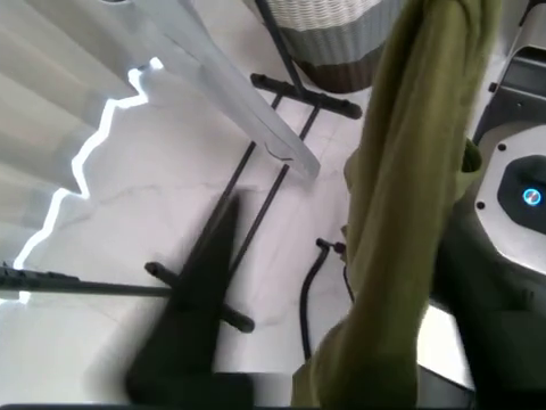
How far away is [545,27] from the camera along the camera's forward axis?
0.33 metres

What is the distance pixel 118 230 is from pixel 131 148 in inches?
12.19

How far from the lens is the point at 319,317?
3.409 feet

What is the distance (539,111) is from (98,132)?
145.2 centimetres

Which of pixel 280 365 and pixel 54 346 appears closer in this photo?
pixel 280 365

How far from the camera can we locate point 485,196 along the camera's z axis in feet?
1.06

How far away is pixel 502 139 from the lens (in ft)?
1.10

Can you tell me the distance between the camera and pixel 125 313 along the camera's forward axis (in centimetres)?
121.6

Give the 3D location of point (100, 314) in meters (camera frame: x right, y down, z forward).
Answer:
(-0.561, 0.360, 1.243)

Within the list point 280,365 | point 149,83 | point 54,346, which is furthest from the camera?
point 149,83

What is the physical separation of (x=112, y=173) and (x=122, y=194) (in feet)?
0.33

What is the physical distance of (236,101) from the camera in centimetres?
61.9

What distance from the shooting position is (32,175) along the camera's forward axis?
1.27 m

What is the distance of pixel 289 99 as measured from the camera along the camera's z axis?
124.6cm

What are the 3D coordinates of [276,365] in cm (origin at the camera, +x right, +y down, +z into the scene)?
(1.3, 45.0, 103.7)

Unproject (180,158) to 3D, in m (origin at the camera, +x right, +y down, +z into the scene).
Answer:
(-0.323, -0.161, 1.326)

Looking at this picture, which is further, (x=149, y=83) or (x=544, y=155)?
(x=149, y=83)

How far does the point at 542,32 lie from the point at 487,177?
0.493ft

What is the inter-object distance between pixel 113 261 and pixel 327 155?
0.81 metres

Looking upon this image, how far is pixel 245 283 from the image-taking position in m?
1.12

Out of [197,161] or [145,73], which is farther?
[145,73]

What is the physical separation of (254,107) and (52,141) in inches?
39.57

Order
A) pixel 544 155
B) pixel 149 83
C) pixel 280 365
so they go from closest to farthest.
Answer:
pixel 544 155 → pixel 280 365 → pixel 149 83
